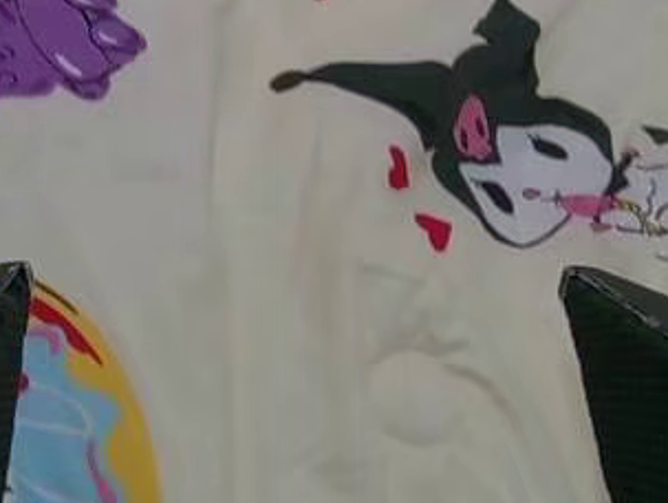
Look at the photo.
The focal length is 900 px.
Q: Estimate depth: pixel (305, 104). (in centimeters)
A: The depth is 47.5 cm.
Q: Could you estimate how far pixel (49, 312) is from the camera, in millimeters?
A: Looks like 329 mm.
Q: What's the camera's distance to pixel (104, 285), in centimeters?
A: Maybe 34.7 cm.
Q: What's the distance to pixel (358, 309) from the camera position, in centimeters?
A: Close to 39.9 cm.
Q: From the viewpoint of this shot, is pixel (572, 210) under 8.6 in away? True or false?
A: False.
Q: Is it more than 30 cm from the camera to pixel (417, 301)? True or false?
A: True.
